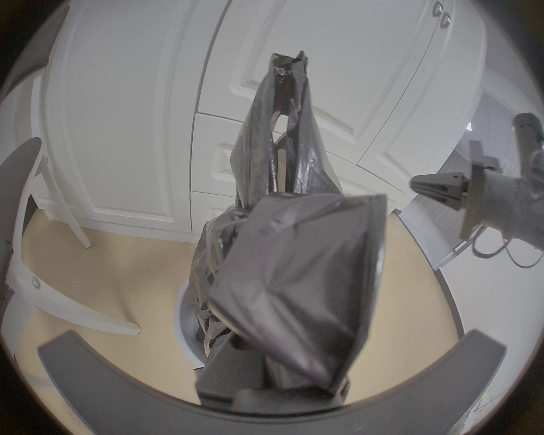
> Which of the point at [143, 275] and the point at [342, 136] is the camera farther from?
I'd go with the point at [143, 275].
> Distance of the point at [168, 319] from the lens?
I'd estimate 318 millimetres.
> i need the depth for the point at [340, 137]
Depth: 288 millimetres.
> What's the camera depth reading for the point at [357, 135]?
Looks like 287 millimetres.
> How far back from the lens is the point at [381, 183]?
Its depth is about 417 millimetres.
